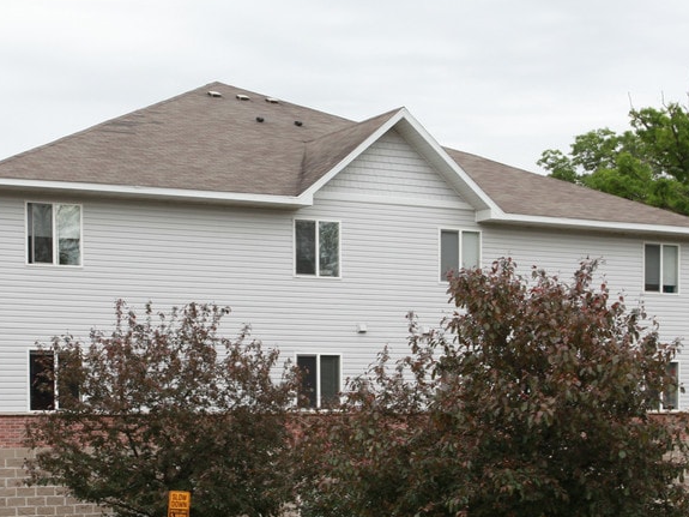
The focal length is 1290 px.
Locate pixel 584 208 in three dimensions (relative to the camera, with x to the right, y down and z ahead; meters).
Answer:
(6.11, -1.28, 33.31)

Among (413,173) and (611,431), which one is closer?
(611,431)

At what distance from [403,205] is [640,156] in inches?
781

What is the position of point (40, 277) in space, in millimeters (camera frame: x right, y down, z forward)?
(-6280, 391, 26274)

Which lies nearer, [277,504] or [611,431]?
[611,431]

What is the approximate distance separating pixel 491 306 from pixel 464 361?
2.90ft

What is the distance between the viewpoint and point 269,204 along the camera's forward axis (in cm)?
2847

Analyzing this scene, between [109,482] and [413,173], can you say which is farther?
[413,173]

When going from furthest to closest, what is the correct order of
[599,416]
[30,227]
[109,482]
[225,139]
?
[225,139], [30,227], [109,482], [599,416]

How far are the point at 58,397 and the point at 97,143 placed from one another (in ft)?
26.3

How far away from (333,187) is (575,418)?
1523 centimetres

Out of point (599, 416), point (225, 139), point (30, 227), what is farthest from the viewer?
point (225, 139)

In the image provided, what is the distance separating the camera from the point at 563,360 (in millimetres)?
14979

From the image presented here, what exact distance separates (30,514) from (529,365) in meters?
13.6

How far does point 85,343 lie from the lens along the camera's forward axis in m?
26.4

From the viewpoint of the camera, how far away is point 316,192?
29.3 meters

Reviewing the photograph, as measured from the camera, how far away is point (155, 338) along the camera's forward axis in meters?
22.9

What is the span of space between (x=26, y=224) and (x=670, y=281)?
17.4 metres

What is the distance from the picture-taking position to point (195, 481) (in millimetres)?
21571

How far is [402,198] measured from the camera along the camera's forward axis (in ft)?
100

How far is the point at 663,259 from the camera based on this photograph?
34508mm

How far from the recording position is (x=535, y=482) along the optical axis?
49.4 feet

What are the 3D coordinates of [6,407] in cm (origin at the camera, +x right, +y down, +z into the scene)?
(-683, 300, 2563)
